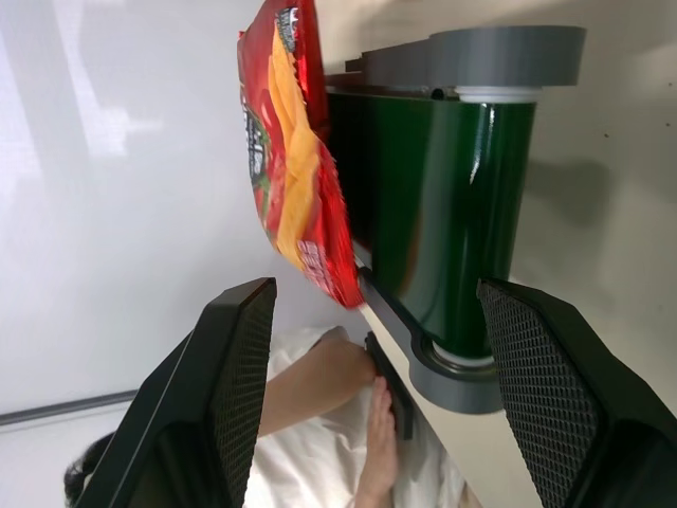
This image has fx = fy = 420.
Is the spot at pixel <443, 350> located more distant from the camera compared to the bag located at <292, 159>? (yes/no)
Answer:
no
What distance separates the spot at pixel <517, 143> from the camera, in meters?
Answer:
about 0.106 meters
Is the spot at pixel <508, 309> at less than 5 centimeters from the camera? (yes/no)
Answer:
no
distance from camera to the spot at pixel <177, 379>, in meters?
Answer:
about 0.065 meters
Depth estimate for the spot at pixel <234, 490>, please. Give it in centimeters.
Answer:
about 6.9 centimeters
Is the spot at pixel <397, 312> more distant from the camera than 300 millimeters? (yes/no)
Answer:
no
